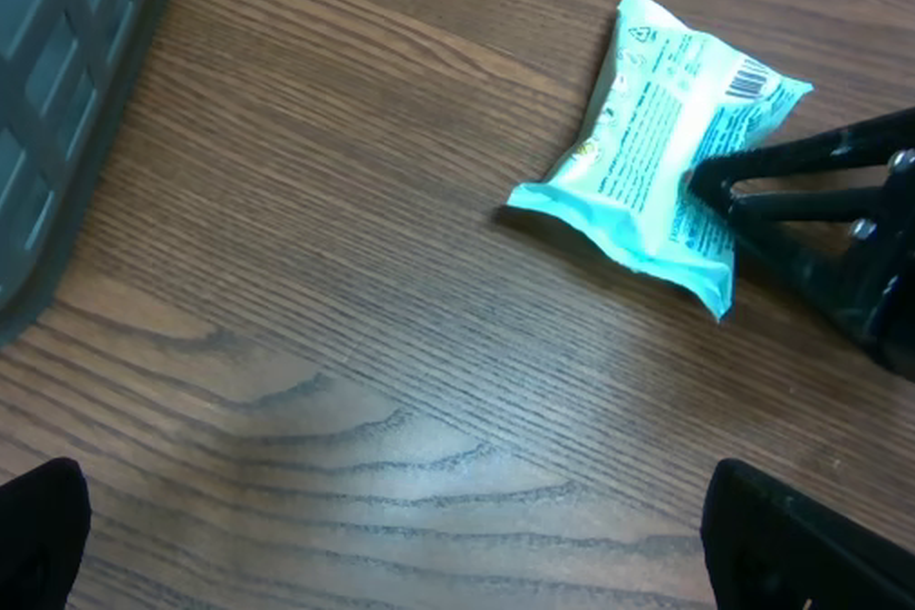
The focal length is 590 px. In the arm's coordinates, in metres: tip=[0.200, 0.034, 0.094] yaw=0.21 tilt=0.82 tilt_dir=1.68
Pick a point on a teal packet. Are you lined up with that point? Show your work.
Teal packet: at (693, 102)
Going straight down, the gripper lands at: (348, 498)
Error right in the picture ≈ 0.128 m
Error up in the picture ≈ 0.146 m
Picture right, in the arm's axes = (cos(yaw), sin(yaw)) = (cos(0.21), sin(0.21)) = (0.978, 0.208)
Picture up, in the arm's axes = (-sin(yaw), cos(yaw)) = (-0.208, 0.978)
Move = error right × picture right + error up × picture up = 0.128 × (0.978, 0.208) + 0.146 × (-0.208, 0.978) = (0.095, 0.169) m
Goal = tip + move = (0.200, 0.034) + (0.095, 0.169) = (0.295, 0.203) m
Length of the move = √(0.095² + 0.169²) = 0.194 m
Lined up (within 0.02 m)? 0.194 ≥ 0.02, so no
